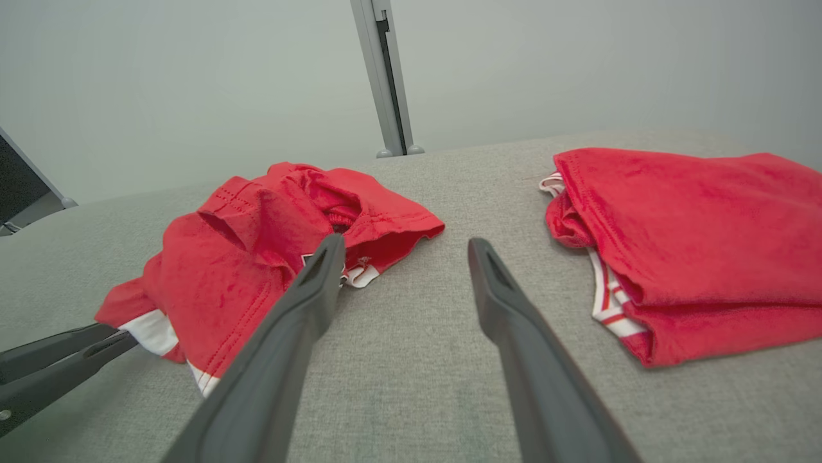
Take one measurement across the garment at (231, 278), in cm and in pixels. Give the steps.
Actual size ≈ 19.5 cm
Opposite edges: (140, 343), (373, 179)
Apparent size = √((373 − 140)² + (343 − 179)²) = 285 px
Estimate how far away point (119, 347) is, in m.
0.192
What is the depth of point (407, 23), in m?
0.550
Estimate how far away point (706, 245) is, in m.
0.178
